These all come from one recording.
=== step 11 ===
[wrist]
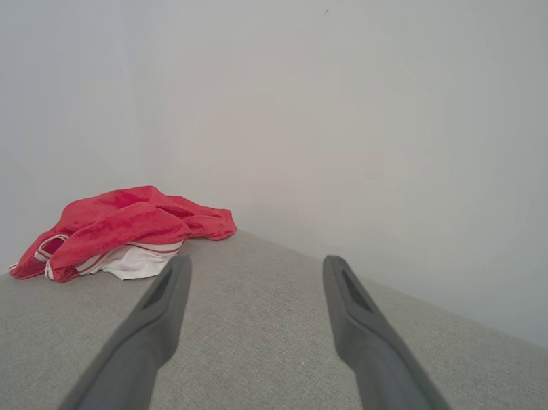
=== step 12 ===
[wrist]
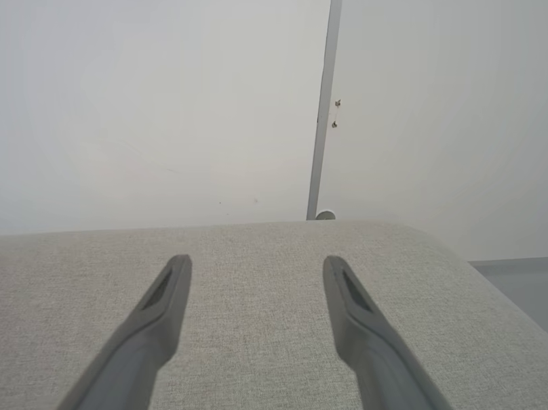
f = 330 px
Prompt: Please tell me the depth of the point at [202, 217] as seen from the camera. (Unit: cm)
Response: Depth: 59.5cm.

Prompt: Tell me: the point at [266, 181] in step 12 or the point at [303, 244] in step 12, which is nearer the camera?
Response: The point at [303, 244] in step 12 is nearer.

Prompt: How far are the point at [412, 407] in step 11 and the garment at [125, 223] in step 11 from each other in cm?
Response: About 41.3cm, straight-line.

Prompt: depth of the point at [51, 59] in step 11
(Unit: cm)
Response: It's roughly 76.8cm from the lens.

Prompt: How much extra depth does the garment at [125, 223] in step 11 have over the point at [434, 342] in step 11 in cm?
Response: Just about 11.2cm.

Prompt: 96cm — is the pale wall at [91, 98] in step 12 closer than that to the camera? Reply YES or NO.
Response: YES.

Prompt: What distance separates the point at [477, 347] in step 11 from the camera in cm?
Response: Its depth is about 29.6cm.

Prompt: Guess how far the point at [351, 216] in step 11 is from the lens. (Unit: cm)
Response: Approximately 60.5cm.

